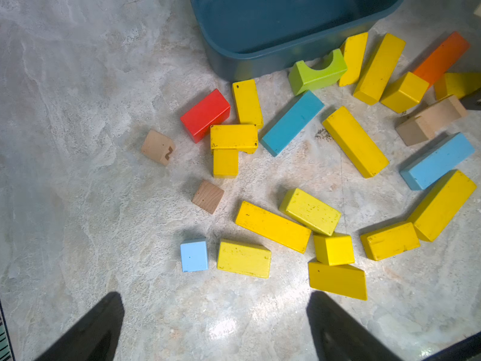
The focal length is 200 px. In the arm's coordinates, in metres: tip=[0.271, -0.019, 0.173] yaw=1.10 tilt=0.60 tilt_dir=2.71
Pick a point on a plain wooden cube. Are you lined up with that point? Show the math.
Plain wooden cube: pixel (157, 149)
Where the gripper would land if lowered vertically: (219, 246)
Gap right in the picture ≈ -0.073 m
Gap up in the picture ≈ 0.105 m
Picture right, in the arm's axes = (cos(yaw), sin(yaw)) = (cos(1.10), sin(1.10)) = (0.454, 0.891)
Picture up, in the arm's axes = (-sin(yaw), cos(yaw)) = (-0.891, 0.454)
Move = gap right × picture right + gap up × picture up = -0.073 × (0.454, 0.891) + 0.105 × (-0.891, 0.454) = (-0.127, -0.017) m
Goal = tip + move = (0.271, -0.019) + (-0.127, -0.017) = (0.144, -0.036) m
Length of the move = √((-0.127)² + (-0.017)²) = 0.128 m
Lined up (within 0.02 m)? 0.128 ≥ 0.02, so no
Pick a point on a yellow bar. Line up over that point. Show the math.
Yellow bar: pixel (257, 220)
Where the gripper would land if lowered vertically: (219, 246)
Gap right in the picture ≈ 0.047 m
Gap up in the picture ≈ 0.027 m
Picture right, in the arm's axes = (cos(yaw), sin(yaw)) = (cos(1.10), sin(1.10)) = (0.454, 0.891)
Picture up, in the arm's axes = (-sin(yaw), cos(yaw)) = (-0.891, 0.454)
Move = gap right × picture right + gap up × picture up = 0.047 × (0.454, 0.891) + 0.027 × (-0.891, 0.454) = (-0.003, 0.054) m
Goal = tip + move = (0.271, -0.019) + (-0.003, 0.054) = (0.268, 0.035) m
Length of the move = √((-0.003)² + 0.054²) = 0.054 m
Lined up before moving (within 0.02 m)? 0.054 ≥ 0.02, so no
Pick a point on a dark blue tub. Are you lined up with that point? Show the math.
Dark blue tub: pixel (259, 35)
Where the gripper would land if lowered vertically: (219, 246)
Gap right in the picture ≈ 0.058 m
Gap up in the picture ≈ 0.264 m
Picture right, in the arm's axes = (cos(yaw), sin(yaw)) = (cos(1.10), sin(1.10)) = (0.454, 0.891)
Picture up, in the arm's axes = (-sin(yaw), cos(yaw)) = (-0.891, 0.454)
Move = gap right × picture right + gap up × picture up = 0.058 × (0.454, 0.891) + 0.264 × (-0.891, 0.454) = (-0.209, 0.172) m
Goal = tip + move = (0.271, -0.019) + (-0.209, 0.172) = (0.062, 0.153) m
Length of the move = √((-0.209)² + 0.172²) = 0.271 m
Lined up (within 0.02 m)? 0.271 ≥ 0.02, so no
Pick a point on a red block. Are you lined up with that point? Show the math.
Red block: pixel (209, 113)
Where the gripper would land if lowered vertically: (219, 246)
Gap right in the picture ≈ -0.011 m
Gap up in the picture ≈ 0.147 m
Picture right, in the arm's axes = (cos(yaw), sin(yaw)) = (cos(1.10), sin(1.10)) = (0.454, 0.891)
Picture up, in the arm's axes = (-sin(yaw), cos(yaw)) = (-0.891, 0.454)
Move = gap right × picture right + gap up × picture up = -0.011 × (0.454, 0.891) + 0.147 × (-0.891, 0.454) = (-0.136, 0.057) m
Goal = tip + move = (0.271, -0.019) + (-0.136, 0.057) = (0.135, 0.038) m
Length of the move = √((-0.136)² + 0.057²) = 0.147 m
Lined up (within 0.02 m)? 0.147 ≥ 0.02, so no
